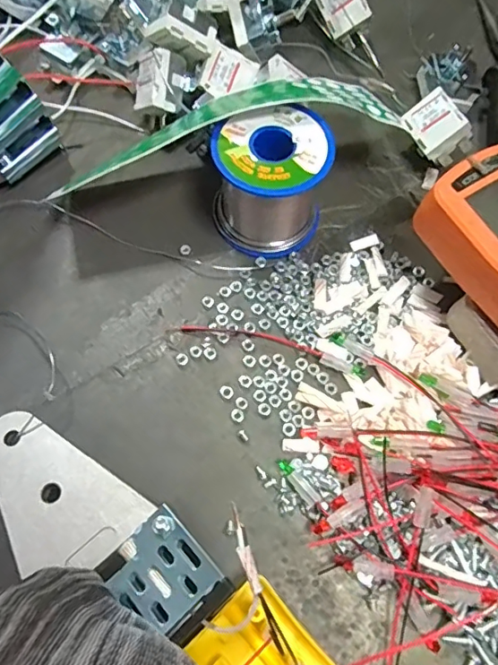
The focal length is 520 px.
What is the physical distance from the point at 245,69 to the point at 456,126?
0.467 feet

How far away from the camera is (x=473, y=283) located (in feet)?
0.855

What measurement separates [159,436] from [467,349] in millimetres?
176

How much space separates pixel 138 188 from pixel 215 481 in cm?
19.5

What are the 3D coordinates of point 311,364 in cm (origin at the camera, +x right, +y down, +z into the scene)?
(3.5, 1.8, 29.7)

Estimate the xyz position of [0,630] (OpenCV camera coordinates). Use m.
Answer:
(-0.068, 0.082, 0.144)

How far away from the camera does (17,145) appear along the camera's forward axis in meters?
0.317

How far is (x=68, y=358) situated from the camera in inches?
11.51

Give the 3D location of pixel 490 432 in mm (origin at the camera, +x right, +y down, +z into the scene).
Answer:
(124, 51, 270)

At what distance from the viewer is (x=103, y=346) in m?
0.299

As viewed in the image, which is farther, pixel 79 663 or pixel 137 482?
pixel 137 482

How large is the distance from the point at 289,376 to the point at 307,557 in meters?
0.093

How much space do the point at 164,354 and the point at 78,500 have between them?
0.292ft

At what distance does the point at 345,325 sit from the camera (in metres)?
0.303

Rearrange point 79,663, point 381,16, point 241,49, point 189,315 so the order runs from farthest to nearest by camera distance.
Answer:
point 381,16 → point 241,49 → point 189,315 → point 79,663

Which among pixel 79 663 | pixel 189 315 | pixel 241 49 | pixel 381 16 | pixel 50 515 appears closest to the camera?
pixel 79 663

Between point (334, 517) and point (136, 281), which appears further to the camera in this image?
point (136, 281)

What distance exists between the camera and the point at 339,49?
405 millimetres

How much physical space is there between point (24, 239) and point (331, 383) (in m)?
0.207

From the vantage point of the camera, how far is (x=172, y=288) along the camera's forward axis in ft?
1.036

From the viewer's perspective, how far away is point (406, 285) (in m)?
0.317

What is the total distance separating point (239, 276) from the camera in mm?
319
